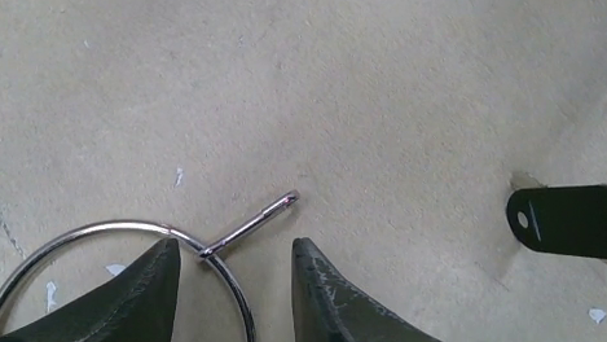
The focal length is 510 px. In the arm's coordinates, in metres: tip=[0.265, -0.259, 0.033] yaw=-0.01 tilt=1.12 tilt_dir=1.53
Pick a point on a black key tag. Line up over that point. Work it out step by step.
Black key tag: at (573, 220)
Spot straight below the gripper: (233, 258)
Error right in the picture ≈ 0.103 m
Error up in the picture ≈ 0.009 m
Picture right, in the arm's axes = (cos(yaw), sin(yaw)) = (cos(-0.01), sin(-0.01)) = (1.000, -0.010)
Picture up, in the arm's axes = (-sin(yaw), cos(yaw)) = (0.010, 1.000)
Move = error right × picture right + error up × picture up = 0.103 × (1.000, -0.010) + 0.009 × (0.010, 1.000) = (0.103, 0.008) m
Goal = tip + move = (0.265, -0.259) + (0.103, 0.008) = (0.368, -0.251) m
Distance to move = √(0.103² + 0.008²) = 0.103 m
Lined up to begin with (within 0.02 m)? 0.103 ≥ 0.02, so no
